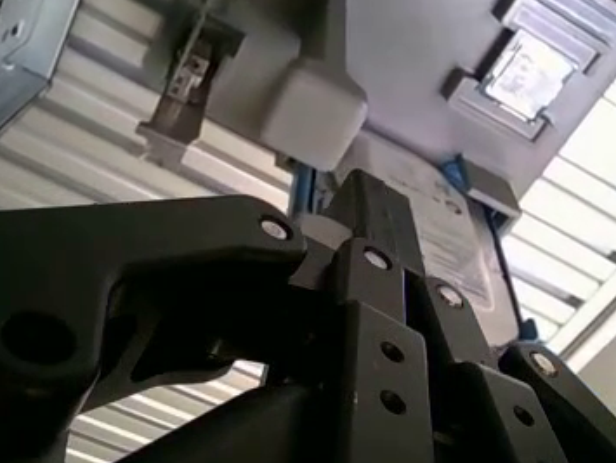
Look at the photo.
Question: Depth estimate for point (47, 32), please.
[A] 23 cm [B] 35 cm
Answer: [B] 35 cm

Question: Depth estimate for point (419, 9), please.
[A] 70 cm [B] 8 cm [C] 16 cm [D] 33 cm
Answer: [D] 33 cm

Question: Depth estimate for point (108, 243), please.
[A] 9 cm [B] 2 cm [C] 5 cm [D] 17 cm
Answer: [A] 9 cm

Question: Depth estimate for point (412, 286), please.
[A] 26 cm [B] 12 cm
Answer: [B] 12 cm

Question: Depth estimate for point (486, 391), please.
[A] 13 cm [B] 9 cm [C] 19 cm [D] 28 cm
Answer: [B] 9 cm

